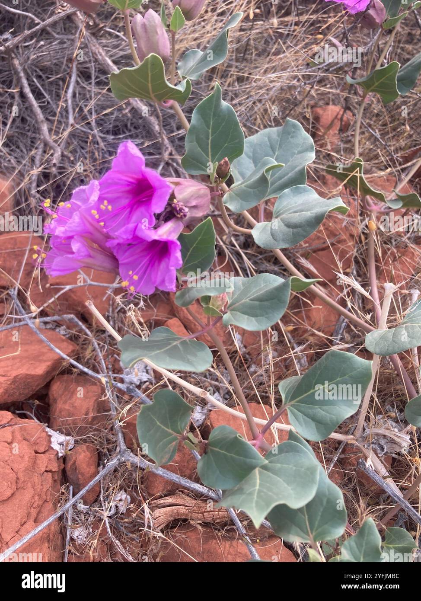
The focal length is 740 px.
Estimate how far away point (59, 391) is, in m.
0.637
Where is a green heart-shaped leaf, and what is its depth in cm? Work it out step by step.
Location: (313, 512)
Edge pixels: (304, 542), (311, 448)
Apparent span = √((311 − 304)² + (542 − 448)²) = 94 px
Physical span ≈ 5.8 cm
Depth = focal length × physical span / apparent span = 740 × 5.8 / 94 = 45.7 cm
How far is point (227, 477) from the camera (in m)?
0.453
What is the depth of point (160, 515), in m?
0.566
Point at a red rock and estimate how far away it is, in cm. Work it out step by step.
Location: (215, 548)
Edge pixels: (152, 545), (293, 555)
Apparent span = √((293 − 152)² + (555 − 545)²) = 141 px
Physical span ≈ 10.7 cm
Depth = focal length × physical span / apparent span = 740 × 10.7 / 141 = 56.2 cm
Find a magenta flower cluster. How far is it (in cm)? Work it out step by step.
Location: (120, 226)
Edge pixels: (51, 246), (209, 201)
Apparent span = √((209 − 51)² + (246 − 201)²) = 164 px
Physical span ≈ 10.0 cm
Depth = focal length × physical span / apparent span = 740 × 10.0 / 164 = 45.1 cm
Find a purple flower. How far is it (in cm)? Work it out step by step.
Location: (78, 235)
Edge pixels: (77, 269), (78, 188)
Apparent span = √((78 − 77)² + (269 − 188)²) = 81 px
Physical span ≈ 4.9 cm
Depth = focal length × physical span / apparent span = 740 × 4.9 / 81 = 44.8 cm
